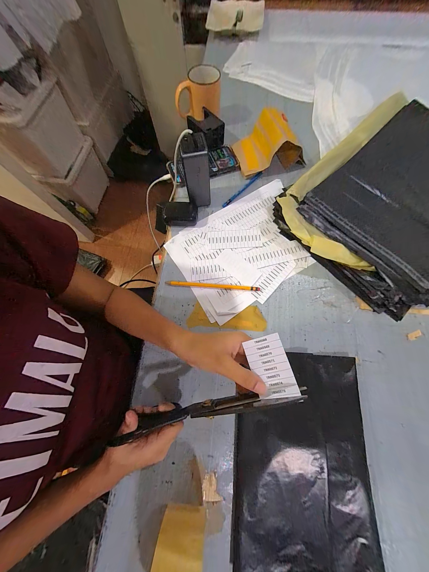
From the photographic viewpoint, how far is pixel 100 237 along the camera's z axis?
1.248 meters

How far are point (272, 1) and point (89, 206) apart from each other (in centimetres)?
136.5

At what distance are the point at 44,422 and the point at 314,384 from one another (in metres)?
0.354

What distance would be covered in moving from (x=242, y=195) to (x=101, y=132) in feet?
4.921

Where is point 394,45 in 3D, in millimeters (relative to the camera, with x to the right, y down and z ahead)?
(610, -817, 624)

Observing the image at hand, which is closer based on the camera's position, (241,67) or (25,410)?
(25,410)

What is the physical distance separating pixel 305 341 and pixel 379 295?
0.158 meters

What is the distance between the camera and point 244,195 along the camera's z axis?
0.436 m

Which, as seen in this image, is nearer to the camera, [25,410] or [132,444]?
[25,410]

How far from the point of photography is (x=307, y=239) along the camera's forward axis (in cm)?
36.0

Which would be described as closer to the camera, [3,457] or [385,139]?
[3,457]

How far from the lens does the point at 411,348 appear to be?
32.9 cm

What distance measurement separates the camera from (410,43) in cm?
62.0

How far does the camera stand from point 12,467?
155 mm

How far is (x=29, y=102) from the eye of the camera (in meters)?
0.842

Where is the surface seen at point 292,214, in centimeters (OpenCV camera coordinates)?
(16.0, -14.7, 37.7)

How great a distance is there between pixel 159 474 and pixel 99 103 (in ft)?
6.193

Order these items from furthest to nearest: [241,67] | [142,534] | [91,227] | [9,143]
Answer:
1. [91,227]
2. [9,143]
3. [241,67]
4. [142,534]

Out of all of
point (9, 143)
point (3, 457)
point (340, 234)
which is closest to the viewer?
point (3, 457)

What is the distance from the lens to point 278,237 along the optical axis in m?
0.402

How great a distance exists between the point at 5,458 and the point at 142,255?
116.4cm

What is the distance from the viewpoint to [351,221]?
0.374m

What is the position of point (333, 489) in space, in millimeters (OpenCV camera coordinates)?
(166, 284, 257)
